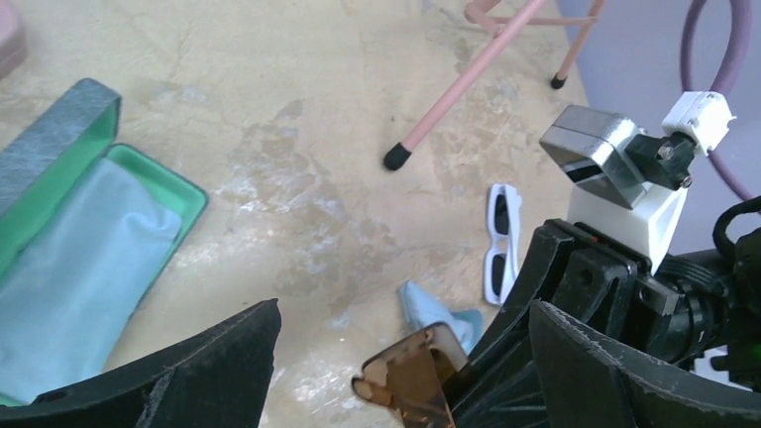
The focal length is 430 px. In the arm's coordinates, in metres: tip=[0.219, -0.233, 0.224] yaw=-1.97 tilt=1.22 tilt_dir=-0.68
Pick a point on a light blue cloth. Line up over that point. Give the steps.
Light blue cloth: at (77, 279)
Where the gripper would land: (235, 337)
Offset right in the image ≈ -0.098 m
Offset up in the image ≈ 0.028 m
Image right, in the arm's axes = (cos(yaw), sin(yaw)) = (cos(-1.97), sin(-1.97)) = (-0.389, -0.921)
Image up, in the arm's axes = (-sin(yaw), cos(yaw)) = (0.921, -0.389)
Move = offset right × image right + offset up × image up = -0.098 × (-0.389, -0.921) + 0.028 × (0.921, -0.389) = (0.064, 0.079) m
New position = tip + move = (0.219, -0.233) + (0.064, 0.079) = (0.283, -0.154) m
Distance to move = √(0.064² + 0.079²) = 0.102 m
Lined up before moving (within 0.02 m)? 0.102 ≥ 0.02, so no
